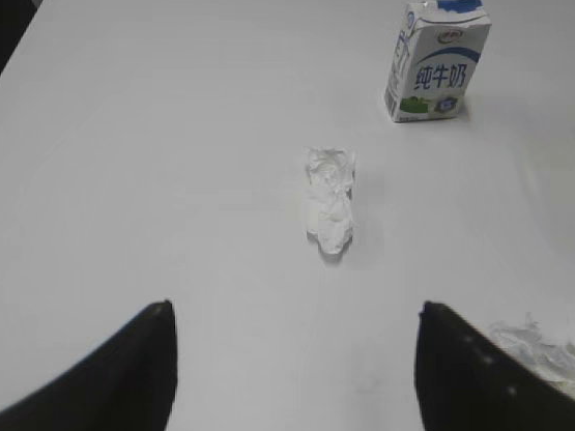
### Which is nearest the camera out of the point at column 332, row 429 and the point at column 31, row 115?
The point at column 332, row 429.

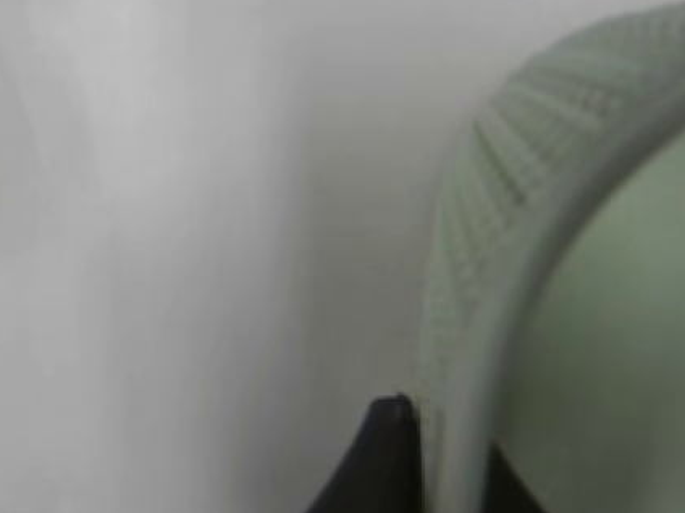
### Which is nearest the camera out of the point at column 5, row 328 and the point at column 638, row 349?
The point at column 638, row 349.

